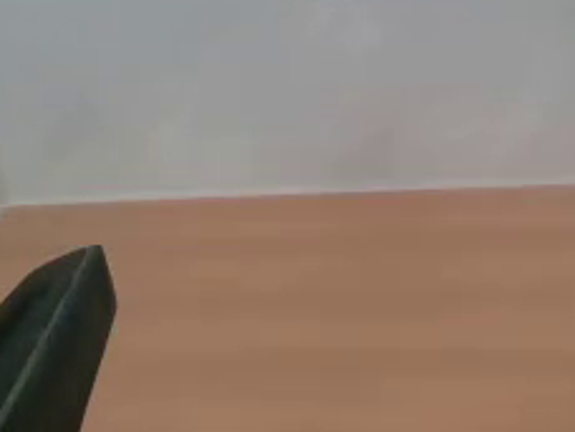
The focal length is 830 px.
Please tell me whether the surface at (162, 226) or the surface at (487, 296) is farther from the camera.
surface at (162, 226)
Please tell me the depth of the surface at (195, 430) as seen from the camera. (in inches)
25
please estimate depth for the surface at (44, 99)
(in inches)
39
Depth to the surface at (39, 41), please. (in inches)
37
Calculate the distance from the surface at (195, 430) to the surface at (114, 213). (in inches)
16
